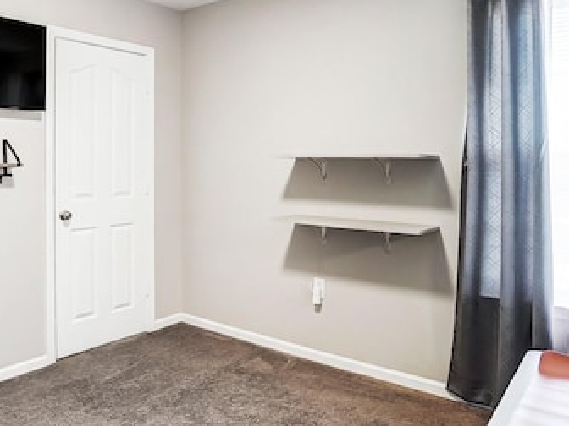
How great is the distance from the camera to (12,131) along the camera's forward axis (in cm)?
296

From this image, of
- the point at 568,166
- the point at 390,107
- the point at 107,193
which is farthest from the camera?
the point at 107,193

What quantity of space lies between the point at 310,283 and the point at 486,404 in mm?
1221

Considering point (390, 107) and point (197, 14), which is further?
point (197, 14)

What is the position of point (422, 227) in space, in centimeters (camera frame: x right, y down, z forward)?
(75, 7, 286)

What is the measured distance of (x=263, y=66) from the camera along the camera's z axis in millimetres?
3530

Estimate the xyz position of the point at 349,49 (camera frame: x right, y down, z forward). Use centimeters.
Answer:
(40, -101, 311)

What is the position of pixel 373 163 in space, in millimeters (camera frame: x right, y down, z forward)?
(528, -308, 3093)

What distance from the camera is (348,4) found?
3.09 m

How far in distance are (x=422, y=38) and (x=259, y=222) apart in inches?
64.5

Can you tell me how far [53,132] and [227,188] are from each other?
1281 mm

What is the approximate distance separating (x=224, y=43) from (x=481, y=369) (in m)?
2.72

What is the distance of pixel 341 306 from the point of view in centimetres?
330

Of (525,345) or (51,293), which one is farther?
(51,293)

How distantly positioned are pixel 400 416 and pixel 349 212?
1173 mm

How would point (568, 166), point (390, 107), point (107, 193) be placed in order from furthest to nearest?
point (107, 193), point (390, 107), point (568, 166)

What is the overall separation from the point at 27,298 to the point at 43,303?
0.11 metres

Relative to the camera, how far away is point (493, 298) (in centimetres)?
266

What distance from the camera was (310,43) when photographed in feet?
10.8

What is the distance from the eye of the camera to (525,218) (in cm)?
249

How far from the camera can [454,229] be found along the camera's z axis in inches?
111

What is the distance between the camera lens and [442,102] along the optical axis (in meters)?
2.80
